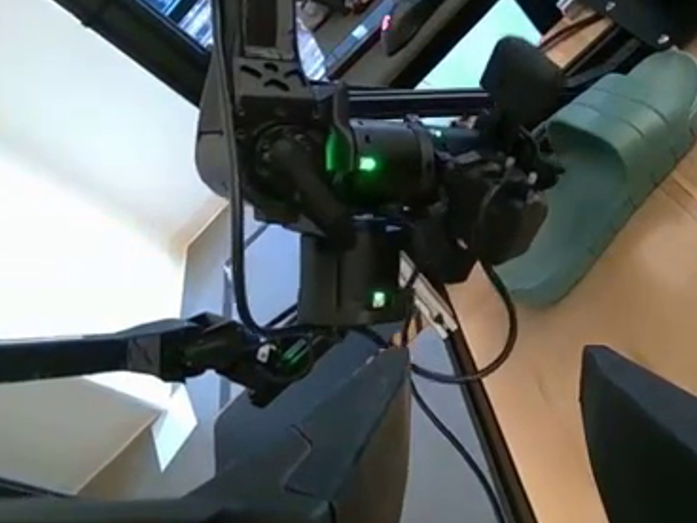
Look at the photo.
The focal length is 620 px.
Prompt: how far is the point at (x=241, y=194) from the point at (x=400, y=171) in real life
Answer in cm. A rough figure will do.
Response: Around 9cm, point to point.

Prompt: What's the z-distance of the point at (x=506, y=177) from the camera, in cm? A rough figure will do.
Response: It's 37cm away.

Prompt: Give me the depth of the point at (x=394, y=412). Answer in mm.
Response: 84mm or so.

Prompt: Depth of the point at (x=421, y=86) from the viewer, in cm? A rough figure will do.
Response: The depth is 92cm.

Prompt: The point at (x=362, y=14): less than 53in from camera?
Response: yep

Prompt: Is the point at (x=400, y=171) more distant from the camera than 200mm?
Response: yep

